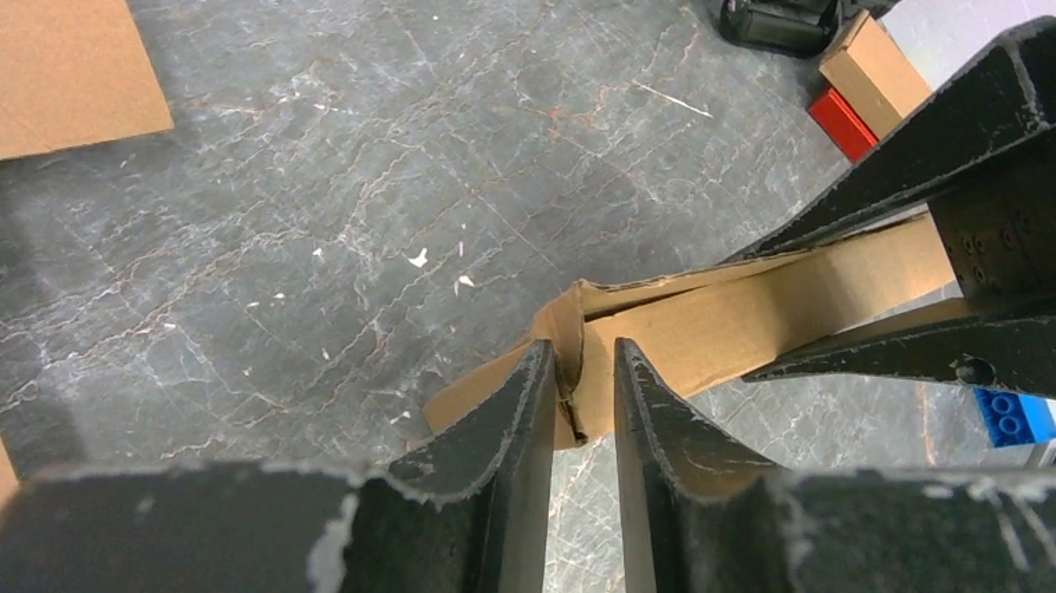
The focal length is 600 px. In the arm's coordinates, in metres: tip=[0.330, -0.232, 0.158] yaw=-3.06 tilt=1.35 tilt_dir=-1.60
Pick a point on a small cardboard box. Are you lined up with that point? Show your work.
Small cardboard box: pixel (714, 319)
Going straight down, the gripper lands at: (569, 362)
Gap right in the picture ≈ 0.050 m
Gap up in the picture ≈ 0.021 m
Picture right, in the arm's axes = (cos(yaw), sin(yaw)) = (cos(-3.06), sin(-3.06)) = (-0.997, -0.082)
Picture up, in the arm's axes = (-sin(yaw), cos(yaw)) = (0.082, -0.997)
Move = gap right × picture right + gap up × picture up = 0.050 × (-0.997, -0.082) + 0.021 × (0.082, -0.997) = (-0.048, -0.025) m
Target = tip + move = (0.330, -0.232) + (-0.048, -0.025) = (0.282, -0.257) m
Length of the move = √((-0.048)² + (-0.025)²) = 0.054 m
Lined up (within 0.02 m)? 0.054 ≥ 0.02, so no
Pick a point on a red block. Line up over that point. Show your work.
Red block: pixel (833, 111)
Going straight down, the gripper lands at: (569, 362)
Gap right in the picture ≈ 0.297 m
Gap up in the picture ≈ 0.292 m
Picture right, in the arm's axes = (cos(yaw), sin(yaw)) = (cos(-3.06), sin(-3.06)) = (-0.997, -0.082)
Picture up, in the arm's axes = (-sin(yaw), cos(yaw)) = (0.082, -0.997)
Move = gap right × picture right + gap up × picture up = 0.297 × (-0.997, -0.082) + 0.292 × (0.082, -0.997) = (-0.272, -0.315) m
Target = tip + move = (0.330, -0.232) + (-0.272, -0.315) = (0.058, -0.547) m
Length of the move = √((-0.272)² + (-0.315)²) = 0.416 m
Lined up to begin with (within 0.02 m)? 0.416 ≥ 0.02, so no
